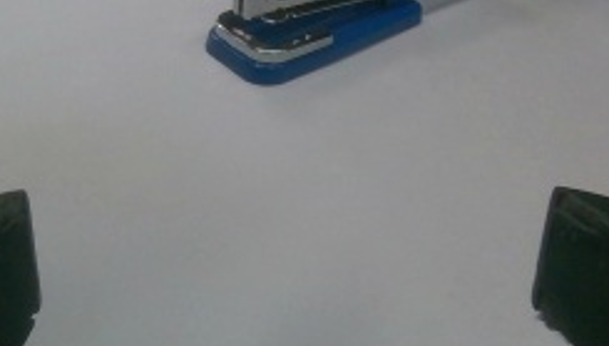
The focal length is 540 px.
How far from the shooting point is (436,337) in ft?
0.582

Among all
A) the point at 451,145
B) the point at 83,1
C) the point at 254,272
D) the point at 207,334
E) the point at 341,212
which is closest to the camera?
the point at 207,334

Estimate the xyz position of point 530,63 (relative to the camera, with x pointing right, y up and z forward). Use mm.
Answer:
(125, 61, 322)

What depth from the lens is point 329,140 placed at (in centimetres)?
24.7

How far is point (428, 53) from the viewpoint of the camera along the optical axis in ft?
1.042

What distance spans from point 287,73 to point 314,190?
0.080m

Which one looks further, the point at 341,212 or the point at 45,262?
the point at 341,212

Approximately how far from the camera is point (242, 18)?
27.9 cm

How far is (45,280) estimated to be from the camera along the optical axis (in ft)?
0.560

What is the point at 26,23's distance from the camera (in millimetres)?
295

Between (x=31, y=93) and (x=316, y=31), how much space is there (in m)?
0.150

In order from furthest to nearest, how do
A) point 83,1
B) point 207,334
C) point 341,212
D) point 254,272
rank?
1. point 83,1
2. point 341,212
3. point 254,272
4. point 207,334

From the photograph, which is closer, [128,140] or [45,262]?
[45,262]

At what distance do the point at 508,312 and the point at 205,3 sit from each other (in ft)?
0.817

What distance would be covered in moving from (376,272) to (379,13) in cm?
18.2

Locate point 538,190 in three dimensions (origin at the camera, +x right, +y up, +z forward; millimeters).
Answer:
(96, -7, 238)

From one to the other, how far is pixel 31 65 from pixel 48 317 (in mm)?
156

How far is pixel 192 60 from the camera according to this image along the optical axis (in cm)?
28.4

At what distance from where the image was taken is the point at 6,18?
0.297m

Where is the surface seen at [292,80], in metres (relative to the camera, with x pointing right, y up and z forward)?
(-0.007, 0.047, 0.280)

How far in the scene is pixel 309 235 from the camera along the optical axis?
0.664 feet

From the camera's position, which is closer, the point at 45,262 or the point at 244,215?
the point at 45,262

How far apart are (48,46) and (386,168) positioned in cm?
19.1
